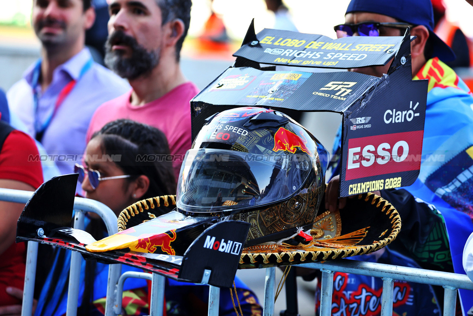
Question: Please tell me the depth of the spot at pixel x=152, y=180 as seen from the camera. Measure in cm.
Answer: Roughly 193.6 cm.

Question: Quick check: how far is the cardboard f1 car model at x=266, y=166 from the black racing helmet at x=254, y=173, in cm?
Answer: Around 2.6 cm, point to point.

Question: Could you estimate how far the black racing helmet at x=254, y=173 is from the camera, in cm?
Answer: About 124.5 cm from the camera.

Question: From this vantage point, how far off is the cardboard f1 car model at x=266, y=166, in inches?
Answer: Roughly 49.4 in from the viewpoint.

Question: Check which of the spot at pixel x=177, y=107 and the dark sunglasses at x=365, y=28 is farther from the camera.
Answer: Probably the spot at pixel x=177, y=107.

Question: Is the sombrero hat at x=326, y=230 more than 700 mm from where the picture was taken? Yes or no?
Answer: yes

